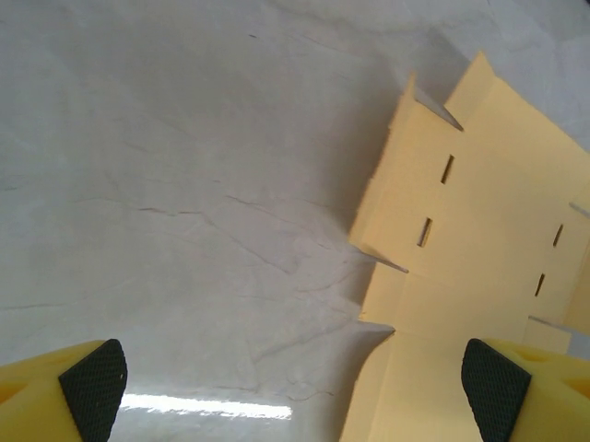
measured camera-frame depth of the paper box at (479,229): 0.271 m
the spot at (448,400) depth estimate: 0.267 m
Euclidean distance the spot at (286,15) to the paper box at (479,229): 0.202 m
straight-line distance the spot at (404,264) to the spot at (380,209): 0.043 m
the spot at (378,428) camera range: 0.238 m
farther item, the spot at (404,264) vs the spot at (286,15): the spot at (404,264)
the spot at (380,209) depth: 0.226 m
